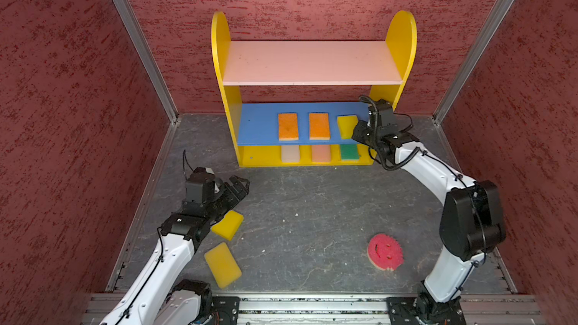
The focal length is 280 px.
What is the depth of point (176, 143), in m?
1.136
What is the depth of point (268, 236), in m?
0.893
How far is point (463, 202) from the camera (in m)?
0.486
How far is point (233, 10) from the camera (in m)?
0.904
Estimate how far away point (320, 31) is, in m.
0.961
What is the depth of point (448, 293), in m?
0.614
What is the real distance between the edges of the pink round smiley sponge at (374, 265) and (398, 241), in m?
0.104
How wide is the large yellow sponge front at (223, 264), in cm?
7.9
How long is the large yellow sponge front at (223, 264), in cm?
12.0
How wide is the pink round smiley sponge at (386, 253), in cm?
11.0
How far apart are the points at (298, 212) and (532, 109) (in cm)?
75.8
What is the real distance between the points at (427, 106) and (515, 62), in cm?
40.3
